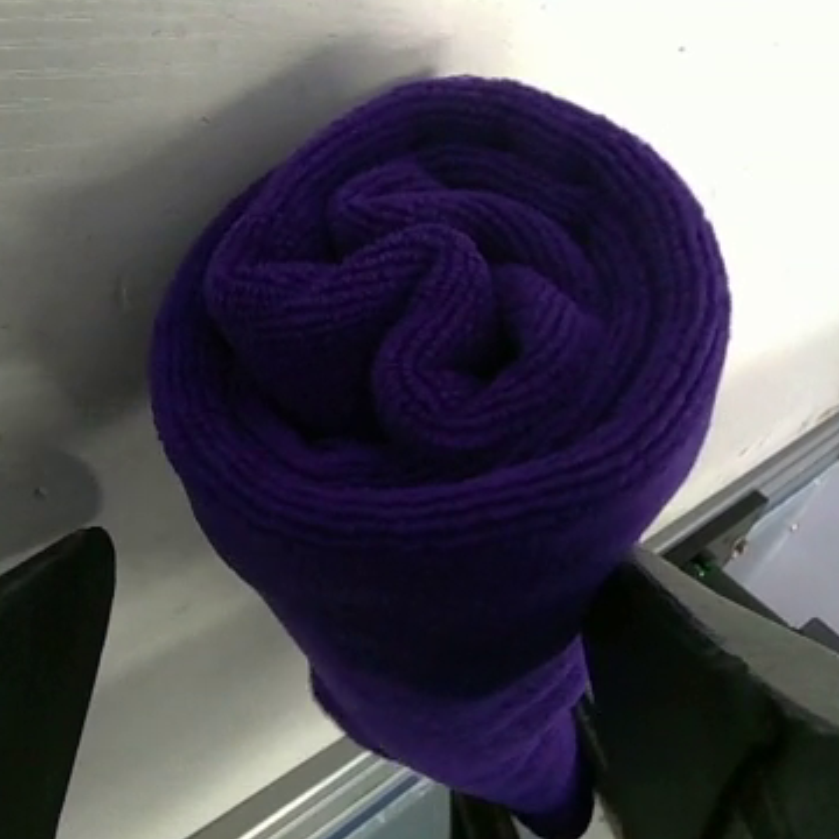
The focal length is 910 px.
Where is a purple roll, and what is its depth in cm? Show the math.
Pixel: (439, 346)
Opposite edges: (154, 345), (664, 501)
Size in pixels = √((664 − 154)² + (501 − 345)²) = 533 px
Actual size ≈ 6.5 cm
Depth = focal length × actual size / size in pixels = 910 × 6.5 / 533 = 11.1 cm
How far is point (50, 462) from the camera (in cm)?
14.1
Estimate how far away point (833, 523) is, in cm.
75.1
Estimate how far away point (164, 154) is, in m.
0.121
